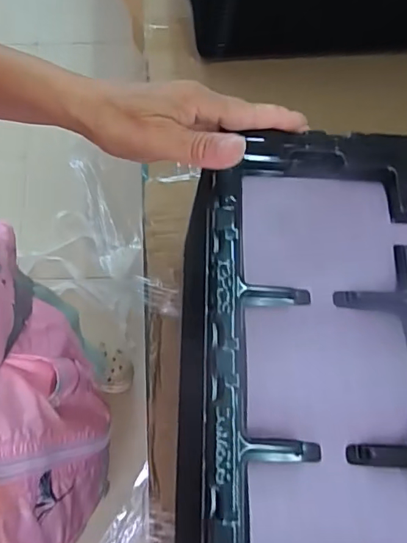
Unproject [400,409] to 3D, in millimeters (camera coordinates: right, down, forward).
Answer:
(103, 71, 286)

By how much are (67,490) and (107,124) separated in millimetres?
266

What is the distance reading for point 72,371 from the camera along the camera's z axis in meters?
0.371

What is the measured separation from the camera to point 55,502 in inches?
13.83

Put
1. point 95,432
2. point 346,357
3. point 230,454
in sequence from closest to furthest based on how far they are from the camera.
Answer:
point 230,454, point 346,357, point 95,432

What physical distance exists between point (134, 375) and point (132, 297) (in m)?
0.203

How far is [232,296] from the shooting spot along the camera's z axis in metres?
0.285

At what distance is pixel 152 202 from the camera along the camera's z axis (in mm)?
575

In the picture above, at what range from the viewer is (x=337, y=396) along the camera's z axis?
0.288 metres

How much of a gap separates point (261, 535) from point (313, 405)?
0.230 ft

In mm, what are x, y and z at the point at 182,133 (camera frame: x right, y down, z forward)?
(-13, -81, 272)

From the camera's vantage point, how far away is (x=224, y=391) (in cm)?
27.3

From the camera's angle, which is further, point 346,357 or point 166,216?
point 166,216

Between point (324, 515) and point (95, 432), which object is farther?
point (95, 432)

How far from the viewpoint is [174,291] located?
21.37 inches

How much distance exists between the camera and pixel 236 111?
28.8 centimetres

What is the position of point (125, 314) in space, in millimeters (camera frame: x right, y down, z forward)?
(-210, 105, 1274)

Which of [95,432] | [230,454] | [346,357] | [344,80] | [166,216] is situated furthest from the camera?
[344,80]

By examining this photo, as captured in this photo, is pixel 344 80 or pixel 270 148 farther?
pixel 344 80

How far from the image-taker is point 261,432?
0.908 ft

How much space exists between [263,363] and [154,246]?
11.98 inches

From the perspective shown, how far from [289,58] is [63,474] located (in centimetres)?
56.8

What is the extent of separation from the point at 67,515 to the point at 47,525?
2.4cm
